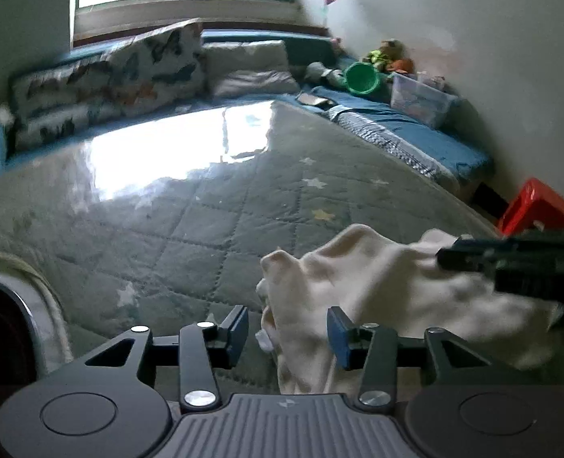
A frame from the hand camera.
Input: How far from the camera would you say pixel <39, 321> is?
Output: About 16.8 cm.
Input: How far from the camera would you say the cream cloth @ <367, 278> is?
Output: About 17.4 cm.
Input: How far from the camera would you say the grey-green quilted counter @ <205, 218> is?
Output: About 27.3 cm.
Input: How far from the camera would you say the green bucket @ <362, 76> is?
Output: About 184.9 cm.
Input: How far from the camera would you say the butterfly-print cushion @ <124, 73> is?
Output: About 129.4 cm.
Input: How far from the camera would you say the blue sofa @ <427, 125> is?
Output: About 161.2 cm.
